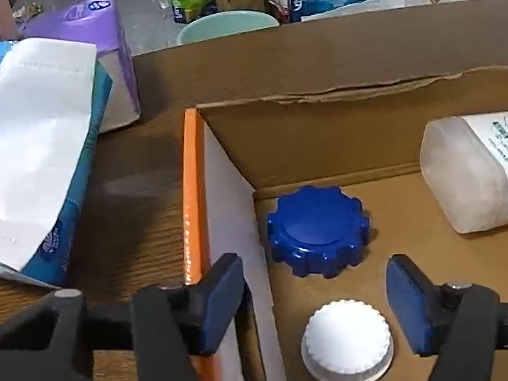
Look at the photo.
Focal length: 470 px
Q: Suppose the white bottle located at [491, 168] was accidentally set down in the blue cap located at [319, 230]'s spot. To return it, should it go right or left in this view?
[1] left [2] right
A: 2
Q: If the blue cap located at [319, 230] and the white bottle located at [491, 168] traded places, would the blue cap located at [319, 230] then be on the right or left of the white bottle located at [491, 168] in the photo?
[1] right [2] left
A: 1
